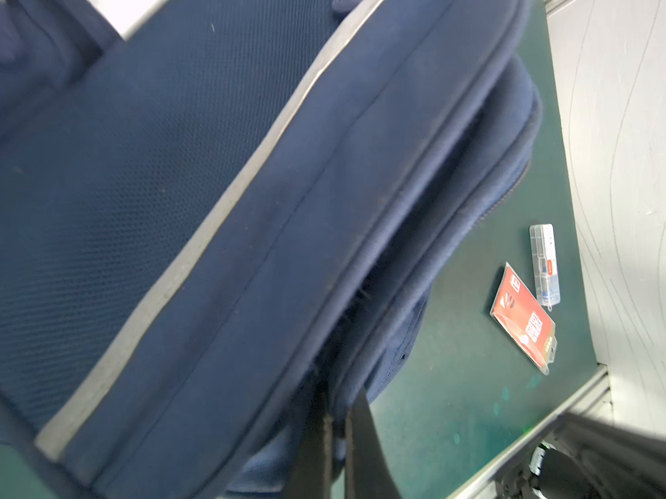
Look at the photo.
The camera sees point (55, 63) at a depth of 12 cm.
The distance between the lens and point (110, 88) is 12 cm.
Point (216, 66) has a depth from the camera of 12 cm.
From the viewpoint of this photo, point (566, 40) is 57 cm away.
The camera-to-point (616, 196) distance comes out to 54 cm.
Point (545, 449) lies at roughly 44 cm from the camera.
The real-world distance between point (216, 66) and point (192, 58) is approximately 1 cm.
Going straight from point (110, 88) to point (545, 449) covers 64 cm.
